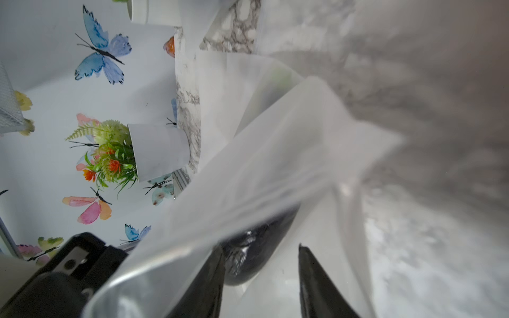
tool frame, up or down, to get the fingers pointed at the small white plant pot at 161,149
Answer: down
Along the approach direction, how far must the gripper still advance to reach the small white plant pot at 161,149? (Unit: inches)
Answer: approximately 11.6 inches
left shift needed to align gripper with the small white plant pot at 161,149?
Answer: yes
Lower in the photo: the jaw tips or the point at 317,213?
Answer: the jaw tips
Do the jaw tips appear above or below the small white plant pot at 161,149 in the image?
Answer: below
